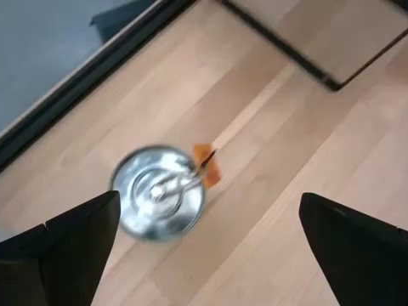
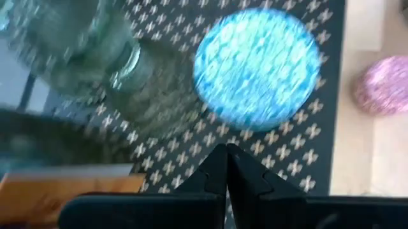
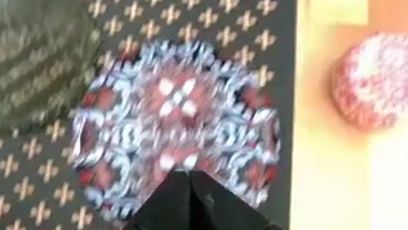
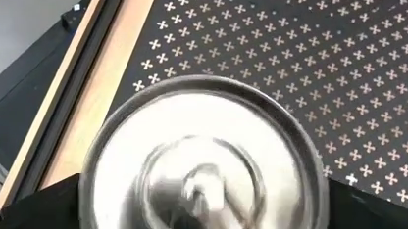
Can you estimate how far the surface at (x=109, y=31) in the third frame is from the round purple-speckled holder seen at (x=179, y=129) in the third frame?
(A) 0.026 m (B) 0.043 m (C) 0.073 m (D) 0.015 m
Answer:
C
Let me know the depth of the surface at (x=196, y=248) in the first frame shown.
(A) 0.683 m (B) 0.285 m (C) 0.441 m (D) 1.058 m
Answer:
B
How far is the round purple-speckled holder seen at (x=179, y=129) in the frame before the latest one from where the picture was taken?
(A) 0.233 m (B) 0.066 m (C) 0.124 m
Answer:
C
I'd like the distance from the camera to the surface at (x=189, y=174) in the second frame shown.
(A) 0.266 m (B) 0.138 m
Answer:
B
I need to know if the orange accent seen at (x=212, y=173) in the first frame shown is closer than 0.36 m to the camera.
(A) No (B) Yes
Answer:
B
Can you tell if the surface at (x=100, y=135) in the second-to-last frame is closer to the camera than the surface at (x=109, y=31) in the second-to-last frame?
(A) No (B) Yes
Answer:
B
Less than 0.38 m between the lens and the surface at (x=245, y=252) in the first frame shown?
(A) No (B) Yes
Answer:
B
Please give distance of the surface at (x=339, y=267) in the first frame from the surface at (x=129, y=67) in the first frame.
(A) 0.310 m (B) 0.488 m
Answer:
A
